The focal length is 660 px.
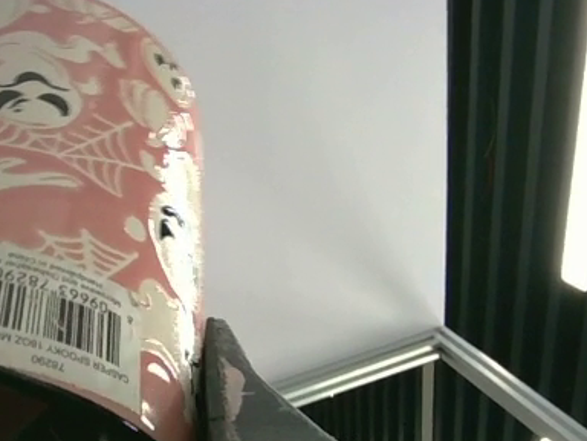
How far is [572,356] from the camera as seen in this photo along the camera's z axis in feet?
8.145

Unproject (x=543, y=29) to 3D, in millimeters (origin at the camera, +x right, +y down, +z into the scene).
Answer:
(742, -577, 2187)

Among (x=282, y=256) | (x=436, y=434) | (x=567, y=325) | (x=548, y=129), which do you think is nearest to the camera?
(x=282, y=256)

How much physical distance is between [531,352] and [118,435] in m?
2.750

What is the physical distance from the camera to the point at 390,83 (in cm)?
87.6

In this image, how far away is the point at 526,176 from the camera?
2.424 meters

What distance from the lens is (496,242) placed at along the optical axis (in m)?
2.628

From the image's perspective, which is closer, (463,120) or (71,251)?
(71,251)

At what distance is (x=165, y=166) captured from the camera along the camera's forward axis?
131 millimetres

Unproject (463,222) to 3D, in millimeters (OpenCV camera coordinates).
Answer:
(647, 12, 2742)

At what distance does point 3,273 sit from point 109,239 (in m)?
0.020

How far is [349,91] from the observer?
2.794 ft

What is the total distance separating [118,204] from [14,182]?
18 millimetres

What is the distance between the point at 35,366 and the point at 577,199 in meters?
2.366

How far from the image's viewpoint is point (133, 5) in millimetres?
693

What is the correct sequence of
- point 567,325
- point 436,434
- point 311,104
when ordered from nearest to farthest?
point 311,104 → point 567,325 → point 436,434

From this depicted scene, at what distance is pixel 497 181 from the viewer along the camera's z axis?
253.0cm

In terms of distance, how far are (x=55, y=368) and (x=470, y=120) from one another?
2.619 meters

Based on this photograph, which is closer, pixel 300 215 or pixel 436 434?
pixel 300 215

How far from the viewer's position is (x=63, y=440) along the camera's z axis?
7.5 centimetres

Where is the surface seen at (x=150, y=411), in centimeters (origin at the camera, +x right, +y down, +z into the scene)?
(-2.0, 2.7, 9.0)

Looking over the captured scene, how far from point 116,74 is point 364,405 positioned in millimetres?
3267

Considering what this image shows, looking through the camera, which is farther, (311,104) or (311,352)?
(311,352)
